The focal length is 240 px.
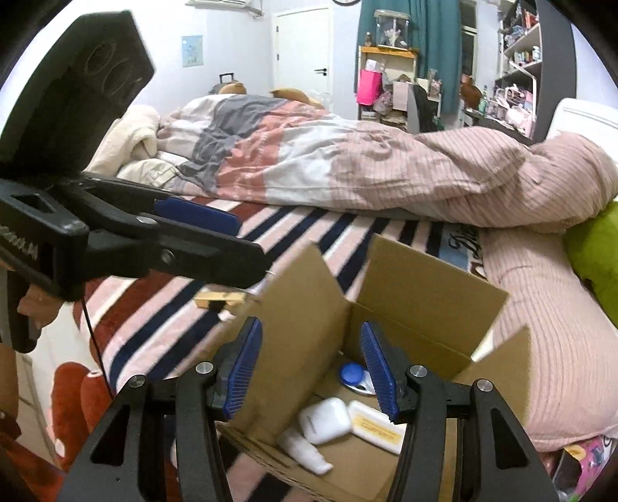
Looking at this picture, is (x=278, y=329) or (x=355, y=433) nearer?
(x=278, y=329)

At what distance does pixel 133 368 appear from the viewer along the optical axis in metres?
0.25

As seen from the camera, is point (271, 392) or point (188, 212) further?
point (271, 392)

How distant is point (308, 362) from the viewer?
7.62 inches

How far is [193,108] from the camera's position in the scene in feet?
2.06

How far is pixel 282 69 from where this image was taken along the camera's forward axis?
8.187 ft

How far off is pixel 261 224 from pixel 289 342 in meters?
0.37

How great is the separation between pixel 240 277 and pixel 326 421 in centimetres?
19.0

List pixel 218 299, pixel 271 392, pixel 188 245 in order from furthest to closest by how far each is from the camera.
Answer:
1. pixel 218 299
2. pixel 271 392
3. pixel 188 245

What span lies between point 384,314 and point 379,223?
35.0cm

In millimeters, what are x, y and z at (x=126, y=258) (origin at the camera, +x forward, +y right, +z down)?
(62, -60, -1)

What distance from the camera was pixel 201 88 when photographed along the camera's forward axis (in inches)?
74.27

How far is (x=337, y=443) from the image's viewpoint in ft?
0.65

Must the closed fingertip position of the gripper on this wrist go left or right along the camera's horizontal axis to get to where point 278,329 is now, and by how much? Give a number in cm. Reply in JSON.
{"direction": "left", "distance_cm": 2.2}

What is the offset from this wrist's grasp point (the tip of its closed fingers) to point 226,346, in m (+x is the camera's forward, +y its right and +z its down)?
(-0.039, -0.035, -0.002)

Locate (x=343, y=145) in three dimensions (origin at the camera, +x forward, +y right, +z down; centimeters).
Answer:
(49.8, 8.2, -27.3)

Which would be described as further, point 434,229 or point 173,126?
point 173,126

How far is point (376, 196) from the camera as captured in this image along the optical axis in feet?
1.47

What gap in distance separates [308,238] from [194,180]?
0.41 m

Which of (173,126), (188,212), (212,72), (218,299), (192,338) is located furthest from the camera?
(212,72)

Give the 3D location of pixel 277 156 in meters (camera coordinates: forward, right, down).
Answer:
(0.540, -0.076, -0.263)

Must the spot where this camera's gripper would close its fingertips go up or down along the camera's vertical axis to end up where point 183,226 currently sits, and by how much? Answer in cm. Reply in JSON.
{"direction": "up", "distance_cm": 5.0}

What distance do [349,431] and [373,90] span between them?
2686 millimetres

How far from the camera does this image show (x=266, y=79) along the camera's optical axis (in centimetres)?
254.2

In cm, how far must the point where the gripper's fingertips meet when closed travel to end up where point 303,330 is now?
5.2

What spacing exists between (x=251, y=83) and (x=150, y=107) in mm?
2472

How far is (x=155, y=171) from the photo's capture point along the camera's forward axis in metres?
0.60
